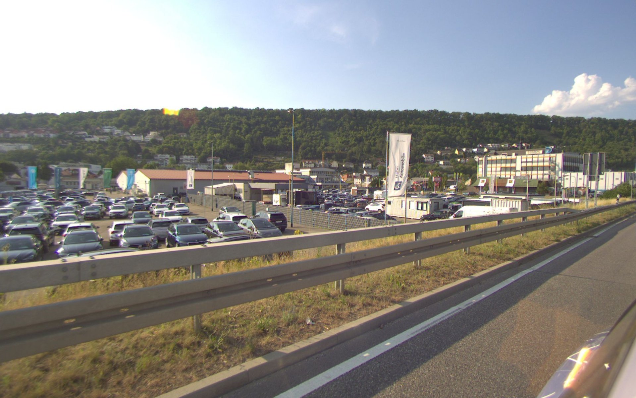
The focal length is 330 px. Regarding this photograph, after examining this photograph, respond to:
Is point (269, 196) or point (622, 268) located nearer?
point (622, 268)

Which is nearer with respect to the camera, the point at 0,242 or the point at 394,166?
the point at 0,242

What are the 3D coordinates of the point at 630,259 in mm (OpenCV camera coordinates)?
(6978, 1355, 7234)

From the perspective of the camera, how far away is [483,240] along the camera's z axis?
6.81 meters

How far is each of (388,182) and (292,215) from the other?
57.7 feet

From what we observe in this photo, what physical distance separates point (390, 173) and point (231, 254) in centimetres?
1175

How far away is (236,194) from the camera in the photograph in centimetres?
6063

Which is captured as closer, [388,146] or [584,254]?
[584,254]

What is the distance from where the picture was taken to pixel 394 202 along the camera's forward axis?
4522 cm

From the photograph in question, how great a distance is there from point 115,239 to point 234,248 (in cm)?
1122

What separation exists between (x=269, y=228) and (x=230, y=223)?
259 centimetres

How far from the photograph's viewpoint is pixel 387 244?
7.59m

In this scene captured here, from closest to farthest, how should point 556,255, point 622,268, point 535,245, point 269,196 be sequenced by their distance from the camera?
point 622,268
point 556,255
point 535,245
point 269,196

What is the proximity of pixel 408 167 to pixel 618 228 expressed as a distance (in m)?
10.6

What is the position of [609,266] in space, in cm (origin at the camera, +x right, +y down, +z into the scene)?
(585, 136, 650)

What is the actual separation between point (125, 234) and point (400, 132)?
17.2 metres

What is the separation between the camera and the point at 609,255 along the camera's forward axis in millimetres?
7710

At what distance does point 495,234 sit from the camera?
23.7 feet

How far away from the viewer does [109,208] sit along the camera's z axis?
130 feet

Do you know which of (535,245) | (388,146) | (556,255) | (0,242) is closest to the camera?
(556,255)

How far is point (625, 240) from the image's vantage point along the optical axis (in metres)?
10.2

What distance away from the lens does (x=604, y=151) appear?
24.2 metres

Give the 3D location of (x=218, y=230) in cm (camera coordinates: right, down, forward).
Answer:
(-585, 209, 2019)
